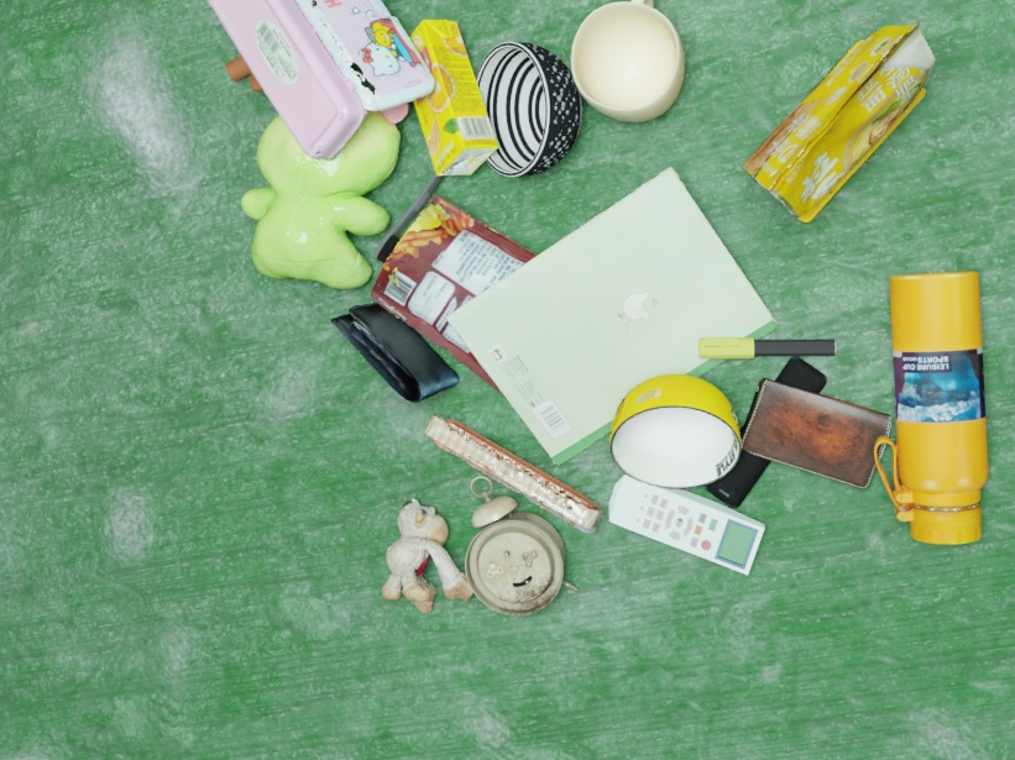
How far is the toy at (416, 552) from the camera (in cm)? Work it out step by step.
Edges: (425, 505), (425, 612)
Real size parallel to the image plane ≈ 10.4 cm
Apparent size = 612 − 505 = 107 px
Focal length ≈ 1130 px
Depth = focal length × real size / apparent size = 1130 × 10.4 / 107 = 109.8 cm
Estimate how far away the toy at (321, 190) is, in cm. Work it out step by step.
Edges: (368, 115), (367, 283)
Real size parallel to the image plane ≈ 15.9 cm
Apparent size = √((368 − 367)² + (283 − 115)²) = 168 px
Depth = focal length × real size / apparent size = 1130 × 15.9 / 168 = 106.9 cm
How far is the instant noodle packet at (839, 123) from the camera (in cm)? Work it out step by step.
Edges: (923, 34), (774, 196)
Real size parallel to the image plane ≈ 17.9 cm
Apparent size = √((923 − 774)² + (196 − 34)²) = 220 px
Depth = focal length × real size / apparent size = 1130 × 17.9 / 220 = 91.9 cm
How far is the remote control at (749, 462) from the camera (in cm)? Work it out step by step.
Edges: (812, 365), (716, 499)
Real size parallel to the image plane ≈ 15.2 cm
Apparent size = √((812 − 716)² + (499 − 365)²) = 165 px
Depth = focal length × real size / apparent size = 1130 × 15.2 / 165 = 104.1 cm
